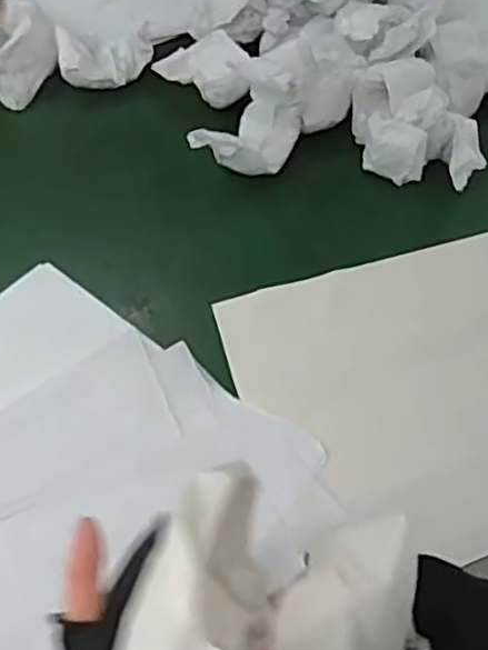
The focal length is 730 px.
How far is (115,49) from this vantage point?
95.0 cm

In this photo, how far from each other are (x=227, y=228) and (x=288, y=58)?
0.767 feet

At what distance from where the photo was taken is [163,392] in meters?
0.704

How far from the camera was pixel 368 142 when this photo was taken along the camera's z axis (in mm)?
830

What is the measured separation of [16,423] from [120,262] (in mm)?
219

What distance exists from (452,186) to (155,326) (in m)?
0.368

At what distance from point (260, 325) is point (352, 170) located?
23.8 cm

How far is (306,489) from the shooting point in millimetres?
631

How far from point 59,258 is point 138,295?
12.9 cm

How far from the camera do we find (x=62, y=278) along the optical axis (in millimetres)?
794

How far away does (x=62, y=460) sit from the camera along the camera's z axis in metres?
0.674

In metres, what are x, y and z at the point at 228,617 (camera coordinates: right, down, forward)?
(-0.004, 0.108, 0.295)

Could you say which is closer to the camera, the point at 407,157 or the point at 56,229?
the point at 407,157

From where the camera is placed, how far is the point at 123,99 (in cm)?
96.3

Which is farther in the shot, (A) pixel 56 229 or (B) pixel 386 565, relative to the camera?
(A) pixel 56 229

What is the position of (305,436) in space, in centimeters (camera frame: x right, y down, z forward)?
(5.5, 9.4, 65.2)

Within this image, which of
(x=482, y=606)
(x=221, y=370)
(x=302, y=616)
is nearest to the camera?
(x=302, y=616)

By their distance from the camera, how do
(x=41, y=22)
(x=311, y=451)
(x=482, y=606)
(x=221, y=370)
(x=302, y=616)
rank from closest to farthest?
(x=302, y=616), (x=482, y=606), (x=311, y=451), (x=221, y=370), (x=41, y=22)

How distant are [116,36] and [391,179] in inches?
16.56

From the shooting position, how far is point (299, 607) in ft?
1.028

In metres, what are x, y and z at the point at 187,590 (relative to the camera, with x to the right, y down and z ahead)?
(-0.018, 0.090, 0.271)

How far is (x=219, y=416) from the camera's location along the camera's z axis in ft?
2.236

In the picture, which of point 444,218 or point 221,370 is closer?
point 221,370
